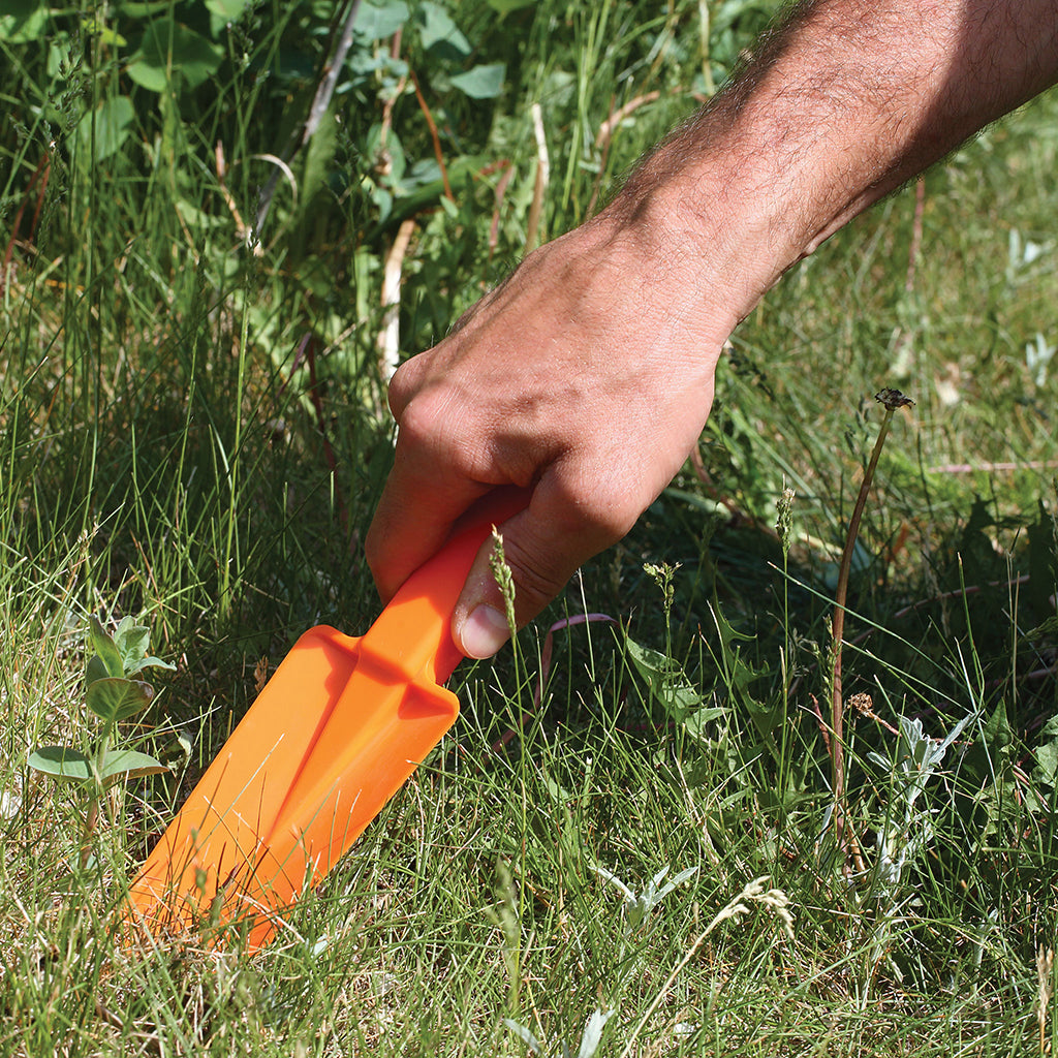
A ruler laid along the leafy green plant near (112, 711) would read about 0.08 m.
The leafy green plant near (112, 711) sits 0.52 m from the camera.
The orange plastic trowel near (312, 758) and the leafy green plant near (112, 711) are 0.07 m apart.
